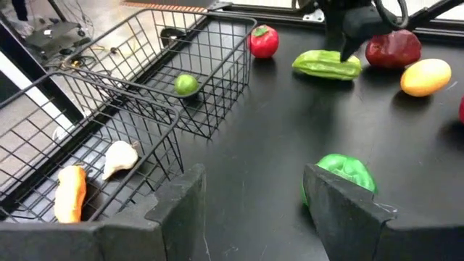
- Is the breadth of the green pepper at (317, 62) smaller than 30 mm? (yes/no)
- No
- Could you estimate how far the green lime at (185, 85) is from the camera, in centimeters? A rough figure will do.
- The depth is 45 cm.
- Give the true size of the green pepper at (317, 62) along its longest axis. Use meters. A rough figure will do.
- Around 0.12 m, longest side.
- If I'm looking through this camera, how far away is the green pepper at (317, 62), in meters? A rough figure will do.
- Looks like 0.44 m.
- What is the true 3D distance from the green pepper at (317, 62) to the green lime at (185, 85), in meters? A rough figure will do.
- ~0.26 m
